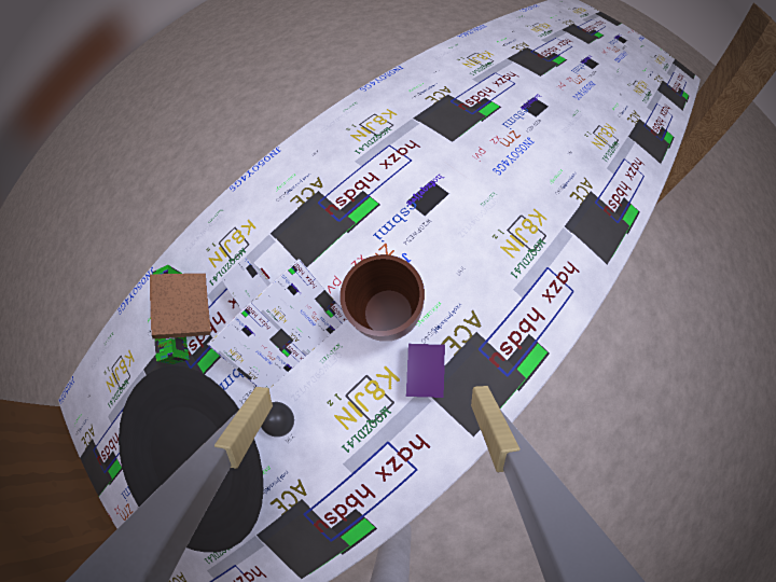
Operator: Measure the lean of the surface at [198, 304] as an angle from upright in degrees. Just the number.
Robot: 50
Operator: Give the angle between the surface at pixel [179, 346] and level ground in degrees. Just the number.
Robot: 90
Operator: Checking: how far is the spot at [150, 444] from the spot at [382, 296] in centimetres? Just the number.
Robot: 38.7
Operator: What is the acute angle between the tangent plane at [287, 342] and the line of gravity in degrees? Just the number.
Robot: 44
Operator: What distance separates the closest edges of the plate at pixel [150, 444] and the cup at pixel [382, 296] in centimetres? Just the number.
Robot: 16.5
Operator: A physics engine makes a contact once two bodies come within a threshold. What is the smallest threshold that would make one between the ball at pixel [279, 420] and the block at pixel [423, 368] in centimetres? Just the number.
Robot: 12.4
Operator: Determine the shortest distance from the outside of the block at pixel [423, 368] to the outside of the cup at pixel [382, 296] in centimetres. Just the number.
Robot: 0.9
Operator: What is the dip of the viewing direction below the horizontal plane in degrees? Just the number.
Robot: 72
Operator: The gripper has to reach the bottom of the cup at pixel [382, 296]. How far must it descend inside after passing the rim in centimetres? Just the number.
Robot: 7.3
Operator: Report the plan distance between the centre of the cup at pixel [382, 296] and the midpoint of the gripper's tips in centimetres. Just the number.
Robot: 9.2
